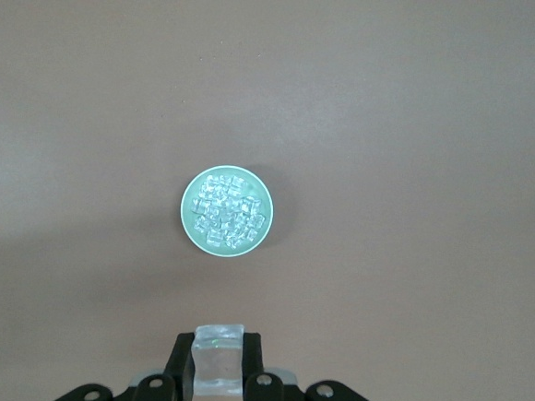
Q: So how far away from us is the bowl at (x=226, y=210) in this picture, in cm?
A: ~54.9 cm
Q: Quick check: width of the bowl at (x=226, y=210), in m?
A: ~0.138 m
